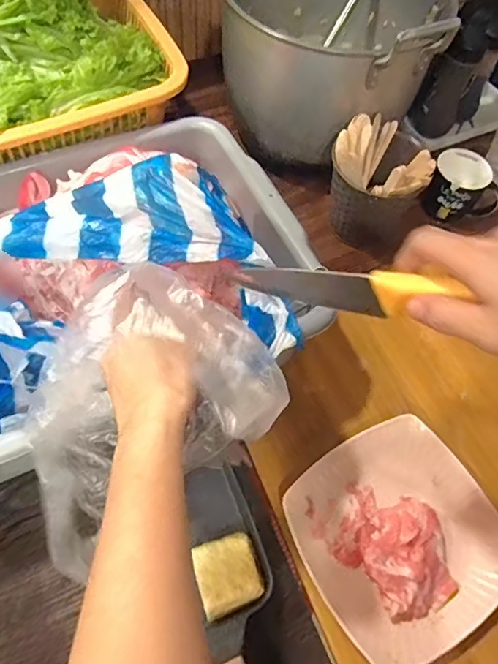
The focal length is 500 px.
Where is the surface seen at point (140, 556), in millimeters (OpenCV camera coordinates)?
(-62, 129, 301)

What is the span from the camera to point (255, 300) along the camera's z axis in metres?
0.468

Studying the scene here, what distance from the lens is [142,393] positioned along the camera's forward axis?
38.9cm

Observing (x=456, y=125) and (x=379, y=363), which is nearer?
(x=379, y=363)

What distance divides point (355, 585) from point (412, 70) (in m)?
0.645

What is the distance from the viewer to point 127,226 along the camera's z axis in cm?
45.1

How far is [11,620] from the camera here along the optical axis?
523mm

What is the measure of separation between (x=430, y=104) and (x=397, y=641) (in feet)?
2.572

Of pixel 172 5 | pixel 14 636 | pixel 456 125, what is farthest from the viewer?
pixel 172 5

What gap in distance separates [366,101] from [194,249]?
1.310 feet

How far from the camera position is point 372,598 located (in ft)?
1.764

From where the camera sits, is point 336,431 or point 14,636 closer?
point 14,636

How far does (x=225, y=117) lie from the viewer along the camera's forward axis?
2.732 feet

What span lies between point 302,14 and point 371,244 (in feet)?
1.373

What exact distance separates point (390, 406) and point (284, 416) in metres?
0.136

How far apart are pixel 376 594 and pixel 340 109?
605mm

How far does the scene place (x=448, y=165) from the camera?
0.773 meters

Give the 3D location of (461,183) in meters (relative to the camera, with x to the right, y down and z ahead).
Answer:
(0.342, -0.239, 0.788)

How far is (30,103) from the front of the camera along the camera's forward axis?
0.608 metres

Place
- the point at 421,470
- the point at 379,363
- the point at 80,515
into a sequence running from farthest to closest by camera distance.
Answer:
the point at 379,363
the point at 421,470
the point at 80,515

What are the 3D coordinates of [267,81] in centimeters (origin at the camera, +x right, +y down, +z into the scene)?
(2.6, -35.4, 68.4)

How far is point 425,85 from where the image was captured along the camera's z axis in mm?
803
